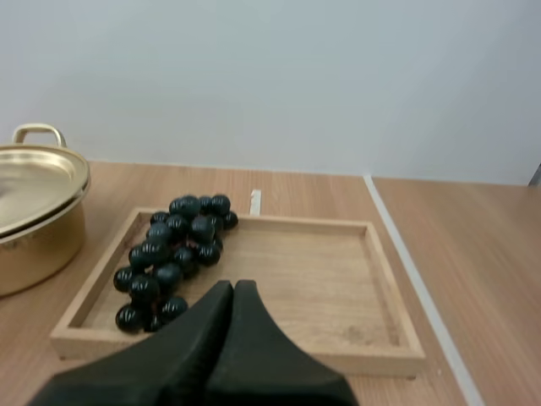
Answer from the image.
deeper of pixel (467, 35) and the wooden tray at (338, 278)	pixel (467, 35)
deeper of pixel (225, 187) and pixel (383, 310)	pixel (225, 187)
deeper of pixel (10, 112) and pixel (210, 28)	pixel (10, 112)
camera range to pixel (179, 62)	41.4 cm
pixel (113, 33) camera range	39.5 cm
